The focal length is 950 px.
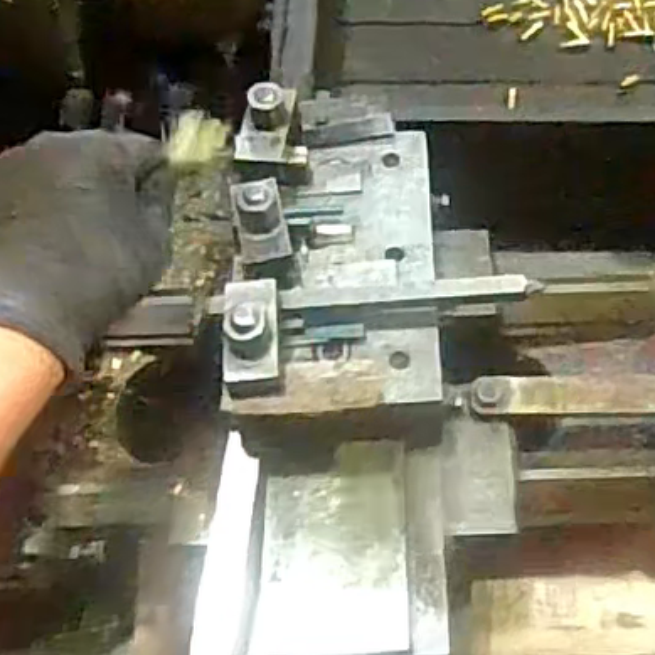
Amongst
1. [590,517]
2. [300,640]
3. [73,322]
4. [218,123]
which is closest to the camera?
[73,322]

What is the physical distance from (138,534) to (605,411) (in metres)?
0.31

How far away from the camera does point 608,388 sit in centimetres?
51.4

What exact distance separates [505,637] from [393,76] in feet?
1.56

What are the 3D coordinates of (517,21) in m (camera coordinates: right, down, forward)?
(0.174, -0.281, 0.838)

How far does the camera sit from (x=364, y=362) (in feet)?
1.59

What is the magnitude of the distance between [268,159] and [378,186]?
0.07 metres

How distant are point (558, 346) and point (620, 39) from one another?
0.36m

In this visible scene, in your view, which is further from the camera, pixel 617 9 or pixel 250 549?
pixel 617 9

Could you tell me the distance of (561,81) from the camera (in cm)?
80.7

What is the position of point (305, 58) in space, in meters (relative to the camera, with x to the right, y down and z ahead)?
(-0.016, -0.203, 0.704)

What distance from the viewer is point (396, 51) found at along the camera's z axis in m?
0.84

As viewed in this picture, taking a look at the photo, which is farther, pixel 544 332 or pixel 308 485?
pixel 544 332

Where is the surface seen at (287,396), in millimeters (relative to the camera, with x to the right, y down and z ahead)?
(-18, 32, 458)

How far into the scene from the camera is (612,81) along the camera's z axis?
79.7 cm

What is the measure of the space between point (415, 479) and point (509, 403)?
66mm

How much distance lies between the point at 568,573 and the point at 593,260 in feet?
0.87

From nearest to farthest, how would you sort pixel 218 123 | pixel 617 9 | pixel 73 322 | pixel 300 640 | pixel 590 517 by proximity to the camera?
pixel 73 322 → pixel 300 640 → pixel 218 123 → pixel 590 517 → pixel 617 9

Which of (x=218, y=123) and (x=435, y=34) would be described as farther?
(x=435, y=34)

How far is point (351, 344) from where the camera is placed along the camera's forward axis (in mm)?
495

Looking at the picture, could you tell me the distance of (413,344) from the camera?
494mm

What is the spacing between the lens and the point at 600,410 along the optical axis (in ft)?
1.67

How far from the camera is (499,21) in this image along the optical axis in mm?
840
